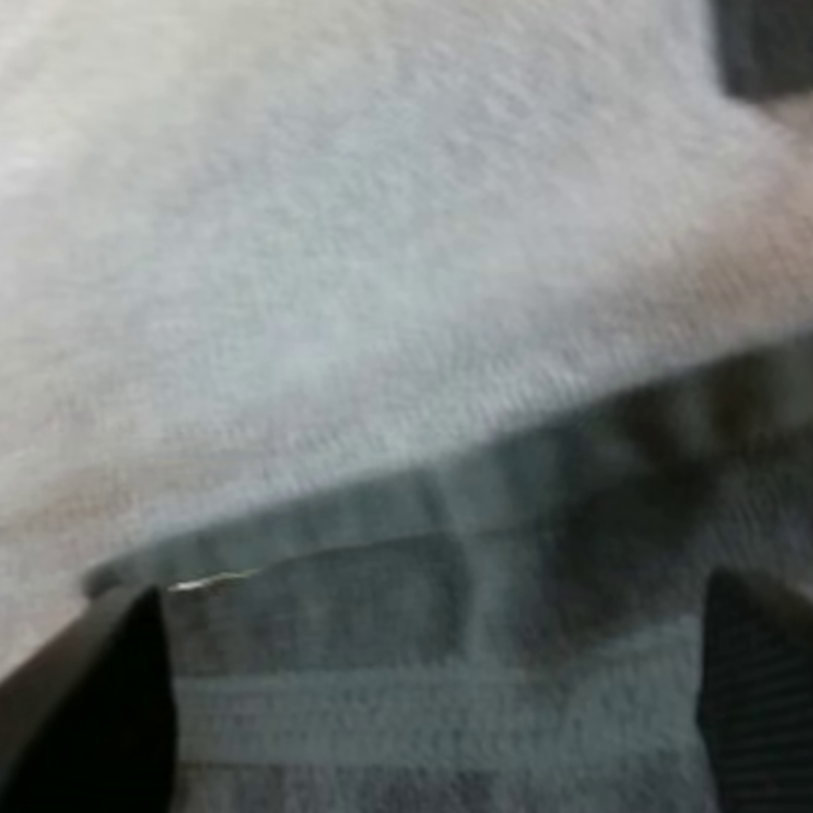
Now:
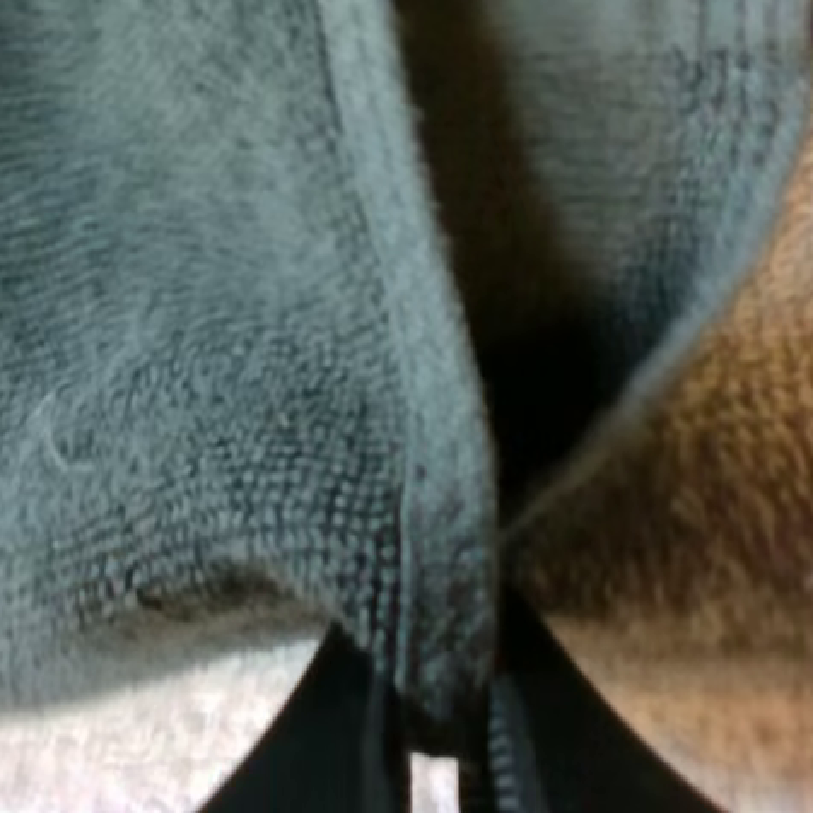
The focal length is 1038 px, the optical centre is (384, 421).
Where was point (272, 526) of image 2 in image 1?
out of view
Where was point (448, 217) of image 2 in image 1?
out of view
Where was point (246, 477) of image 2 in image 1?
out of view
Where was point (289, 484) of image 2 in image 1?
out of view
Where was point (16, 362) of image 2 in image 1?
out of view
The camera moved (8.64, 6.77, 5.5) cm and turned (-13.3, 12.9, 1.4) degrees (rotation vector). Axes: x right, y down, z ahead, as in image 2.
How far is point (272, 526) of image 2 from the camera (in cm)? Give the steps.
In image 1: out of view, so can't triangulate
Depth ~ 12.2 cm
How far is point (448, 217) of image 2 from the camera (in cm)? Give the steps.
In image 1: out of view, so can't triangulate
Depth ~ 13.2 cm
